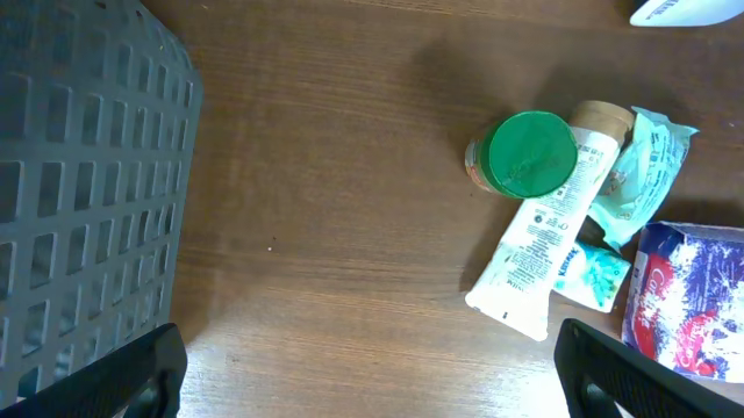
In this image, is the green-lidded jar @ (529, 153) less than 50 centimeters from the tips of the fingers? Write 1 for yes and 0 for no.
1
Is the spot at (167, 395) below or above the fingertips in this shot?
below
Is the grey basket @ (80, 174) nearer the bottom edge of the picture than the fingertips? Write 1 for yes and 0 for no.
0
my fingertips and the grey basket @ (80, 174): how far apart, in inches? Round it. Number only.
8
